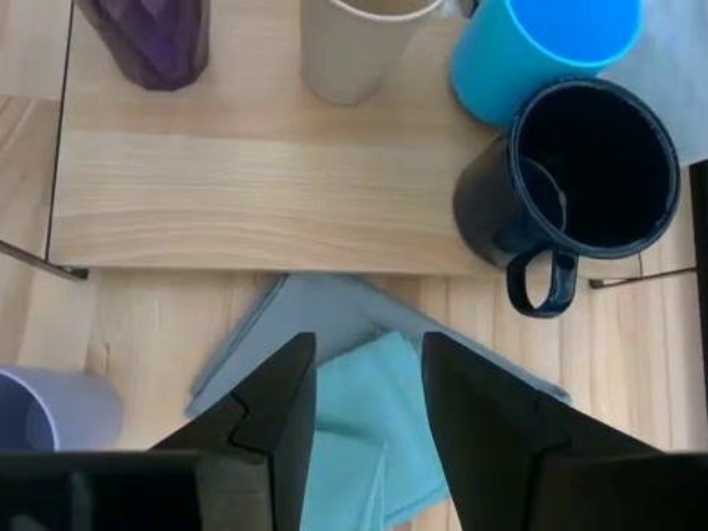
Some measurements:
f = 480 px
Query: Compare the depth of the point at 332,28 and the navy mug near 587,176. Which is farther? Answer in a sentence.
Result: Of the two, the point at 332,28 and the navy mug near 587,176, the farther is the navy mug near 587,176.
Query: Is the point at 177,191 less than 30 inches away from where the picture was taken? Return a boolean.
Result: true
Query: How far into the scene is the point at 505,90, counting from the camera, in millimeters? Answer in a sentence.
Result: From where the picture was taken, the point at 505,90 is about 300 millimeters away.
